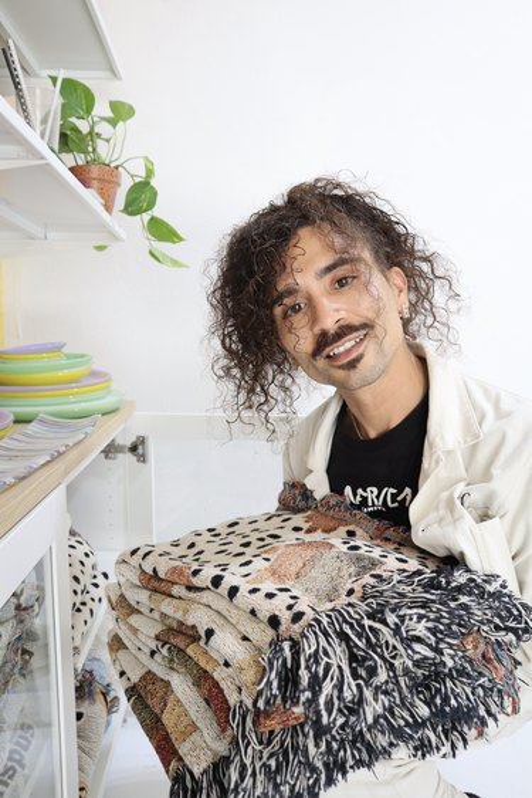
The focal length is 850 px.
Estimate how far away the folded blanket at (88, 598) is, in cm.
151.8
